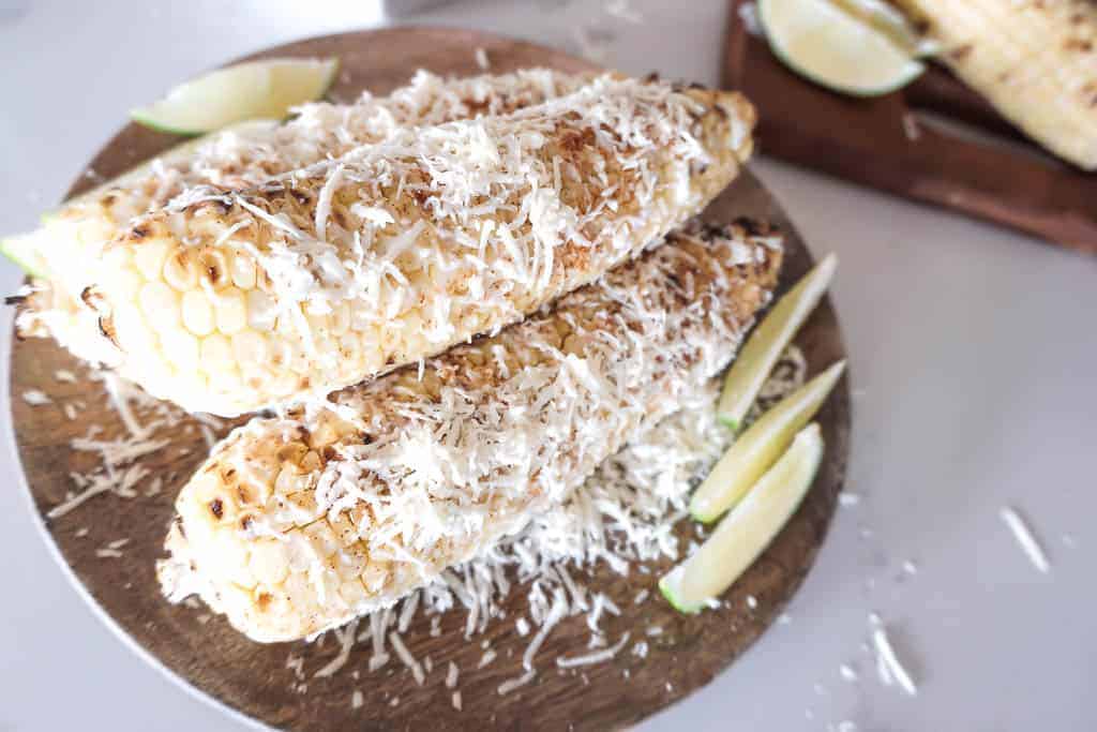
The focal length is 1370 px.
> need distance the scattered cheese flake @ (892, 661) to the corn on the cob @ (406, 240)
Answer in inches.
About 7.1 inches, straight-line.
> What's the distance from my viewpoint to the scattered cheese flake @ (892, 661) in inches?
Its depth is about 14.8 inches.
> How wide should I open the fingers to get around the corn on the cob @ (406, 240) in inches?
It measures about 1.9 inches.
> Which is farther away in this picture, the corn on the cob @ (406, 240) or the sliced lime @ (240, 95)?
The sliced lime is the farther one.
